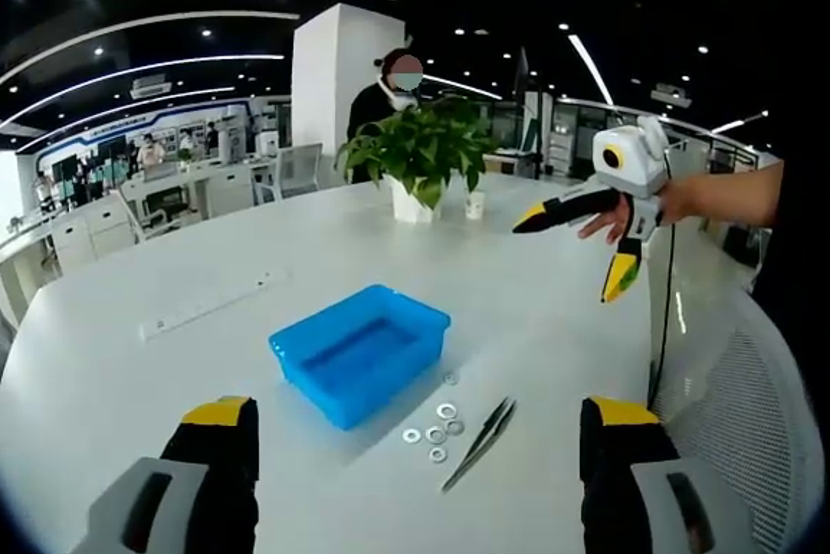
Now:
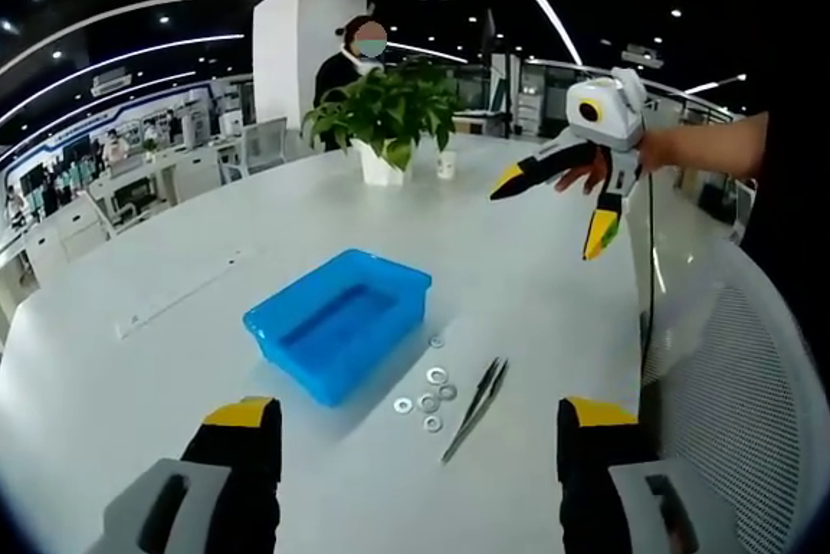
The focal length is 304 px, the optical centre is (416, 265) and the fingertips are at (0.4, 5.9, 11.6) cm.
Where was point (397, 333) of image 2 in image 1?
[415, 367]
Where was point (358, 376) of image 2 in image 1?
[374, 404]
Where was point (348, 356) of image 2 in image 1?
[367, 384]
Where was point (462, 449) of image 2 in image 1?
[463, 481]
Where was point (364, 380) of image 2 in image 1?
[379, 409]
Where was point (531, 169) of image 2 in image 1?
[554, 209]
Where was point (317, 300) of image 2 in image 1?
[341, 329]
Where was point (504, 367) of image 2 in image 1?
[512, 407]
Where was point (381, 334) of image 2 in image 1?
[399, 367]
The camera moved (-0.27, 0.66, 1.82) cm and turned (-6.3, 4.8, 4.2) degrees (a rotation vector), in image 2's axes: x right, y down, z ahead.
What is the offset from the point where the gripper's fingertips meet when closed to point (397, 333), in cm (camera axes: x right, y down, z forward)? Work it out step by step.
Match in image 1: (415, 367)
Lens distortion: small
Corrected for the turn = (415, 367) rotated by (6.3, -4.8, -4.2) degrees = (396, 332)
Shift in x = 396 - 397 = -1 px, too small to triangulate
Estimated depth ~ 29.4 cm
Right of the camera = (x - centre x) * depth / focal length = (397 - 416) * 29.4 / 304 = -1.8 cm
Down from the camera = (y - centre y) * depth / focal length = (333 - 265) * 29.4 / 304 = 6.6 cm
From the fingertips = (right, down, depth) - fingertips = (-1.8, 6.6, 29.4) - (0.4, 5.9, 11.6) = (-2.2, 0.7, 17.8) cm
Would the fingertips close on that exact spot? no
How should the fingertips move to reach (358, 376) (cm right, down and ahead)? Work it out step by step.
Match in image 1: (374, 404)
Lens distortion: small
Corrected for the turn = (374, 404) rotated by (6.3, -4.8, -4.2) degrees = (359, 370)
Shift in y = 370 - 376 = -6 px, too small to triangulate
Estimated depth ~ 25.5 cm
Right of the camera ~ -5.2 cm
Down from the camera ~ 9.9 cm
From the fingertips = (right, down, depth) - fingertips = (-5.2, 9.9, 25.5) - (0.4, 5.9, 11.6) = (-5.6, 4.0, 13.9) cm
Would the fingertips close on that exact spot? no
